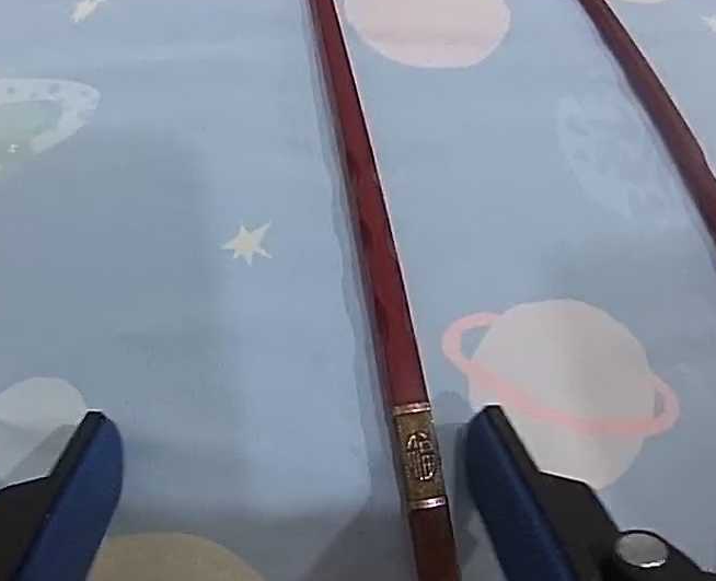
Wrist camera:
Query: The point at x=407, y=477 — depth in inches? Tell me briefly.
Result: 4.8 in or so.
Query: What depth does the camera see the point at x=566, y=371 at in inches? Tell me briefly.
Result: Roughly 5.4 in from the viewpoint.
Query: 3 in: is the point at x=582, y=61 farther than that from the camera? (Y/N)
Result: Y
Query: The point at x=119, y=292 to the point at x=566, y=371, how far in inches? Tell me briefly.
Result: About 3.7 in.
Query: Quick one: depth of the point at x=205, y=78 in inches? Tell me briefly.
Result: 6.3 in, roughly.
